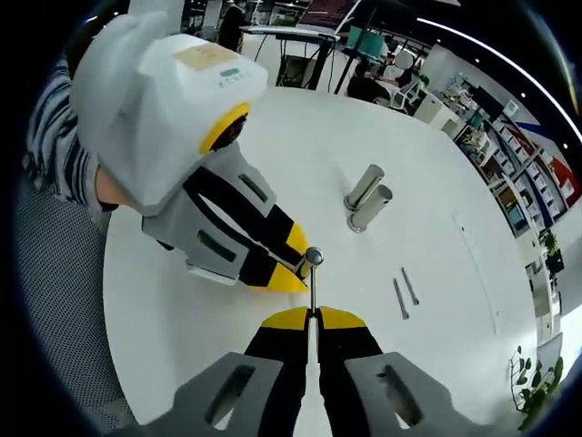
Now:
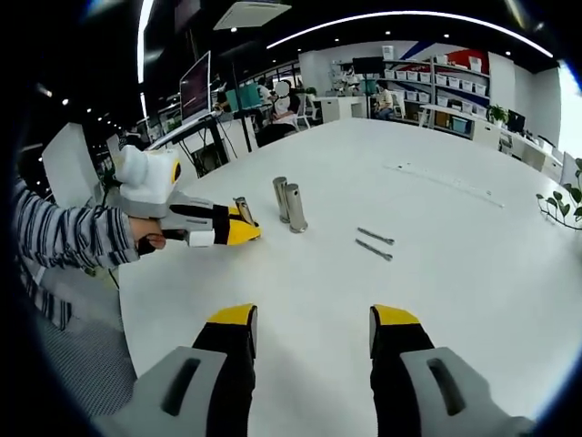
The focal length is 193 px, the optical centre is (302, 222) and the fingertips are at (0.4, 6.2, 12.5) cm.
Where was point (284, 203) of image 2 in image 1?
[365, 195]
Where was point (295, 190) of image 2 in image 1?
[387, 199]
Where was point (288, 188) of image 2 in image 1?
[381, 191]
